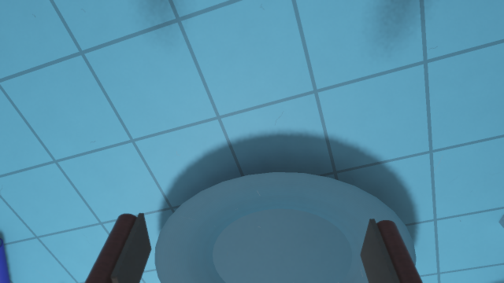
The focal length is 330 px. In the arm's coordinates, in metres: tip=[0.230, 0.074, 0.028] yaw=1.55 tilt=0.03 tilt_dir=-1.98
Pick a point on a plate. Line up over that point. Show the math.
Plate: at (272, 232)
Spot straight below the gripper: (260, 146)
Offset right in the image ≈ 0.009 m
Offset up in the image ≈ -0.066 m
Image right, in the arm's axes = (cos(yaw), sin(yaw)) = (cos(1.55), sin(1.55)) = (0.021, 1.000)
Image up, in the arm's axes = (-sin(yaw), cos(yaw)) = (-1.000, 0.021)
Move = offset right × image right + offset up × image up = 0.009 × (0.021, 1.000) + (-0.066) × (-1.000, 0.021) = (0.066, 0.008) m
Target = tip + move = (0.230, 0.074) + (0.066, 0.008) = (0.296, 0.082) m
Length of the move = √(0.066² + 0.008²) = 0.066 m
Lined up to begin with (within 0.02 m)? 0.066 ≥ 0.02, so no
